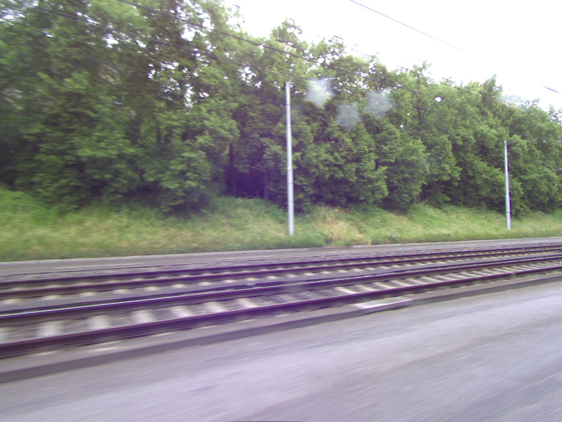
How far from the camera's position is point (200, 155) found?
19855mm

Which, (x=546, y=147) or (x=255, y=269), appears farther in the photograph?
(x=546, y=147)

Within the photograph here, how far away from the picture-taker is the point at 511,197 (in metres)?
45.5

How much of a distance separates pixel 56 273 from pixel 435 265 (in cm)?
1080

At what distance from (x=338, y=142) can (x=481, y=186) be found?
22424 mm

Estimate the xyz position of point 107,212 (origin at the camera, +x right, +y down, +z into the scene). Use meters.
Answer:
(-9.79, 0.08, 19.07)

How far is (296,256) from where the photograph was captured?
43.7ft

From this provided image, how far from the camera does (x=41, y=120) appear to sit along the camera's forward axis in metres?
18.3

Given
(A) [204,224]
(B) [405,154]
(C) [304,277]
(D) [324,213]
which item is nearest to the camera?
(C) [304,277]

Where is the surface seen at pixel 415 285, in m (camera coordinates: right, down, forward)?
(2.96, 1.57, 7.76)

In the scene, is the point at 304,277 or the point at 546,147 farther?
the point at 546,147

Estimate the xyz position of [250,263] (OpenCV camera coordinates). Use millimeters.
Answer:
(-989, 1632, 11206)

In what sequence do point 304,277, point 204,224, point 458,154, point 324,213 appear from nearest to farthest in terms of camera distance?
point 304,277, point 204,224, point 324,213, point 458,154

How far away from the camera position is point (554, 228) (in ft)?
156

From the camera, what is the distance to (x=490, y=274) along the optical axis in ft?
31.4

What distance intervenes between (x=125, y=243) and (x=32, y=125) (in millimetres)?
8116

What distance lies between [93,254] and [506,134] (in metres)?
50.3

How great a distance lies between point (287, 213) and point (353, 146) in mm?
9166

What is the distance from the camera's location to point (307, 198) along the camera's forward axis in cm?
2986

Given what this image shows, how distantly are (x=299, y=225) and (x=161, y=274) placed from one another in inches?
632

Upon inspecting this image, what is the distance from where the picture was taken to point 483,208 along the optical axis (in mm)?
45432

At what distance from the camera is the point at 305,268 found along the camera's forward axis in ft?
34.5

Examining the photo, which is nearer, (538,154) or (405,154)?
(405,154)
